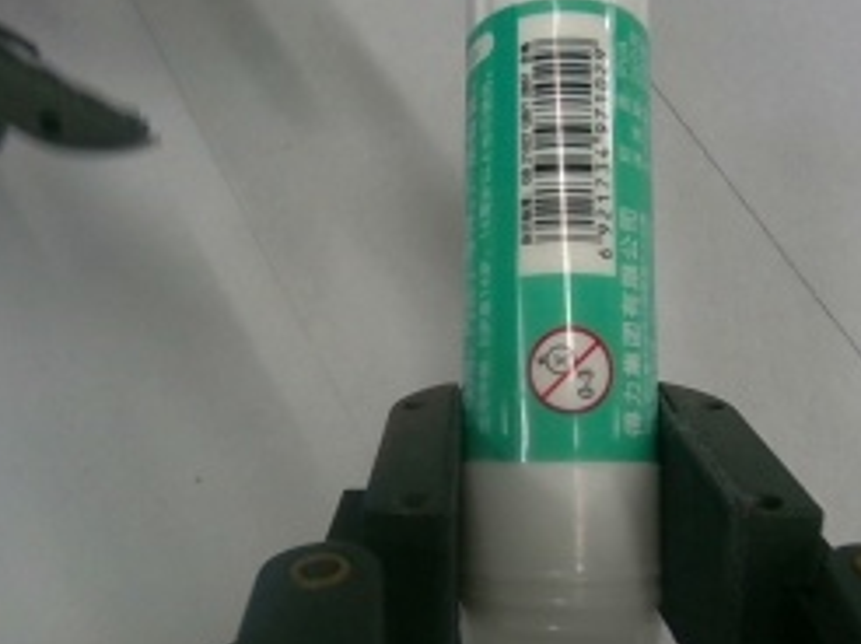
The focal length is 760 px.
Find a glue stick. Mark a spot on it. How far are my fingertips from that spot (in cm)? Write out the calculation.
Where the fingertips would meet: at (548, 464), depth ≈ 11.2 cm
Glue stick: at (558, 299), depth ≈ 7.6 cm
Ahead = object depth − fingertip depth = 7.6 − 11.2 = -3.6 cm
Right of the fingertips ≈ -0.2 cm
Down from the fingertips ≈ -1.9 cm
Straight-line distance = √(ahead² + right² + down²) = √((-3.6)² + (-0.2)² + (-1.9)²) = 4.1 cm
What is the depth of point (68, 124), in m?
0.103
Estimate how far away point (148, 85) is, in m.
0.183
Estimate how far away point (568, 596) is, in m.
0.076
